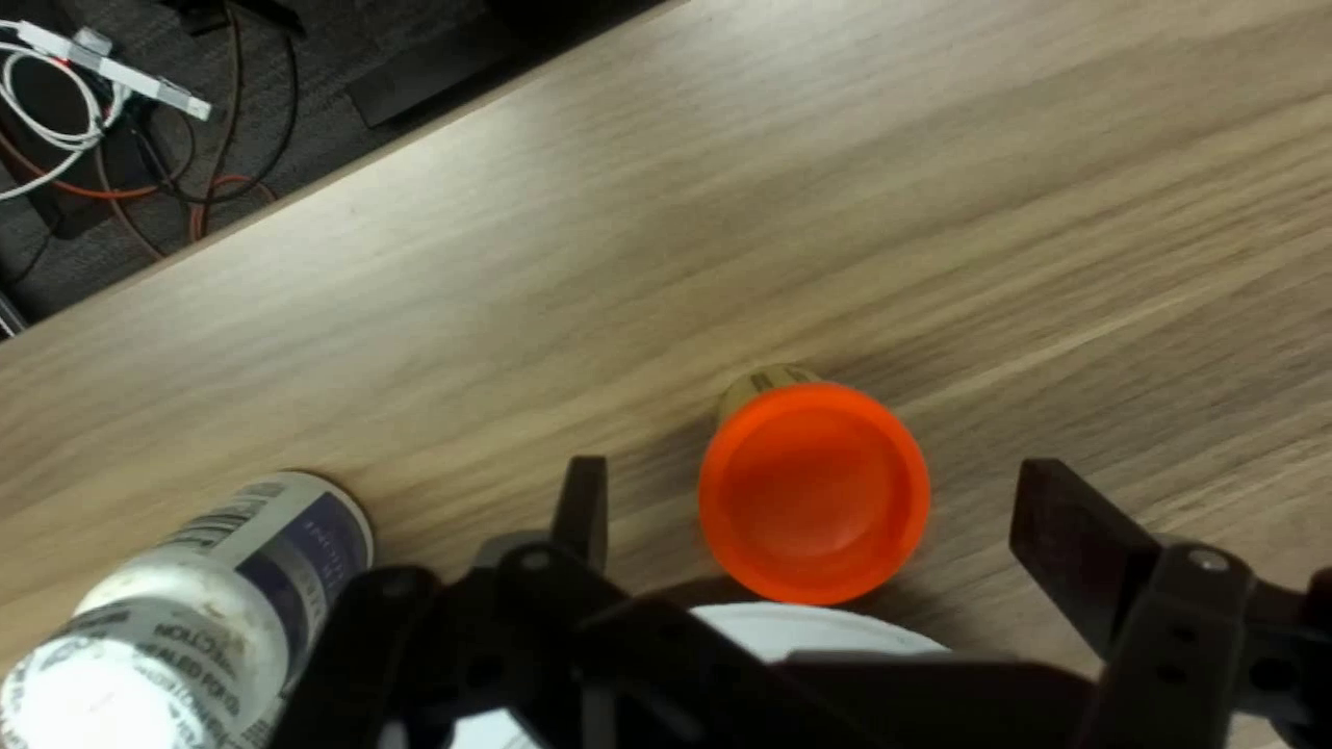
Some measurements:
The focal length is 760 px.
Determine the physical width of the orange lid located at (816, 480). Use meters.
0.050m
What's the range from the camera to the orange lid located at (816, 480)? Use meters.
0.171m
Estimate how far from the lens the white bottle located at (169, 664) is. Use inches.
5.8in
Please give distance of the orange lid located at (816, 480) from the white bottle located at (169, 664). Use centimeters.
13.5cm
